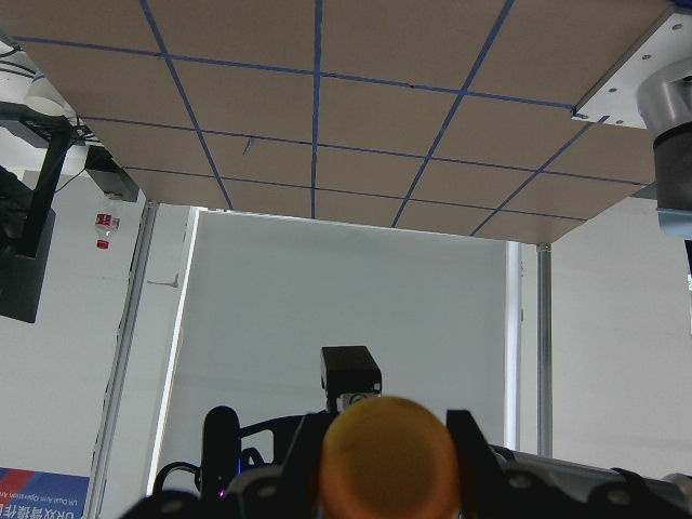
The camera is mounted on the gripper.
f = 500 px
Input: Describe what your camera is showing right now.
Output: The view looks upside down, with a brown surface marked by a grid of blue lines at the top, pale wall panels behind, and a round orange object close to the camera between dark gripper parts.
Input: Work out how far the surface at 21,36 is from the surface at 398,290. Roughly is fine. Tell me briefly.
Output: approx 1.8 metres
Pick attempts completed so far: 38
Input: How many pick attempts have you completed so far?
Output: I have completed 38 pick attempts so far.
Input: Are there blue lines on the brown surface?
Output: Yes, blue lines cross it.
Input: I want to know how far the surface at 355,305 is from the camera. Roughly is fine. Tell me briefly.
Output: About 2.4 metres.
Input: For this image, determine the depth of the surface at 10,369. Roughly is fine. Tell me briefly.
Output: 2.3 metres or so.
Input: Along the viewing direction, how far away is the surface at 601,276? Roughly is fine. Tell me briefly.
Output: Its depth is about 2.5 metres.
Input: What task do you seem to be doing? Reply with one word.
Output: Grasping
